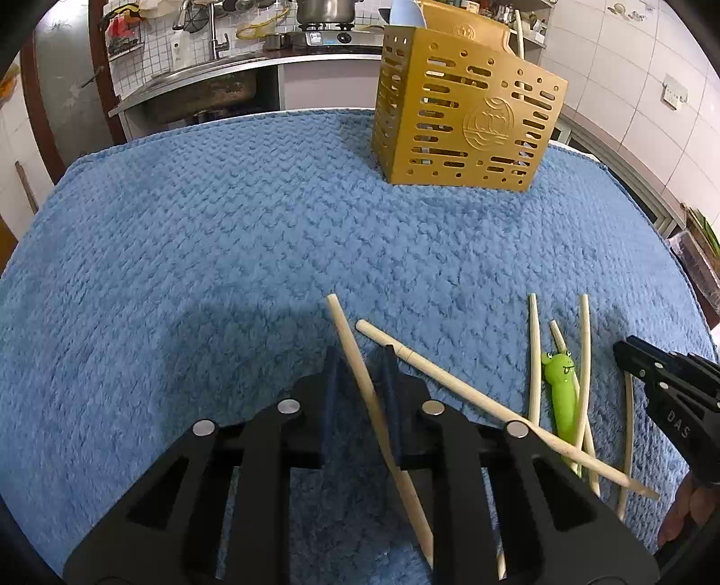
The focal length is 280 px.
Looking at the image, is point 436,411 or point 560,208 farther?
point 560,208

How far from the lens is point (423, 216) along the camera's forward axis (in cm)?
19.1

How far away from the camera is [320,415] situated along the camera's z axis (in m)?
0.076

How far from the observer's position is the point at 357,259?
0.533ft

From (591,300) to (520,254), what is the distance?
0.074 metres

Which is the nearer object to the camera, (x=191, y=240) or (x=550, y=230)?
(x=191, y=240)

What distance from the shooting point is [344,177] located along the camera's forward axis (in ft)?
0.698

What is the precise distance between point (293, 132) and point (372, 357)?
0.842 ft

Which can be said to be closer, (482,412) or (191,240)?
(482,412)

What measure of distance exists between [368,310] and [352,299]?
1.0 centimetres

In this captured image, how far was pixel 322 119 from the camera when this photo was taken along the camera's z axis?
0.943 feet

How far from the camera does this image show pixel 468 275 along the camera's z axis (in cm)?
16.3

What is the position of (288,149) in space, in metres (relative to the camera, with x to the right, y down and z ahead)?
(-0.069, -0.133, 0.239)

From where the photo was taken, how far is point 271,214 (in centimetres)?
18.1

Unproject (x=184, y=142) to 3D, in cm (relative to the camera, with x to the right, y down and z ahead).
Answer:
(-21.4, -17.8, 25.7)

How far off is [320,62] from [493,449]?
109.1cm

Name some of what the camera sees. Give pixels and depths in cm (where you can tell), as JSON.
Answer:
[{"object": "pale wooden chopstick", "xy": [346, 328], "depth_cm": 13.2}, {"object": "pale blue utensil", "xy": [407, 14]}, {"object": "yellow slotted utensil holder", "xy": [468, 121], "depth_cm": 17.1}, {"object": "blue towel", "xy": [224, 248], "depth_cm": 16.1}, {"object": "green frog-shaped chopstick helper", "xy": [560, 391], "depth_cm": 11.0}, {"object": "sink counter", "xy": [202, 76], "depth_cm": 58.0}]

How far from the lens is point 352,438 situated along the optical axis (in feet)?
0.345
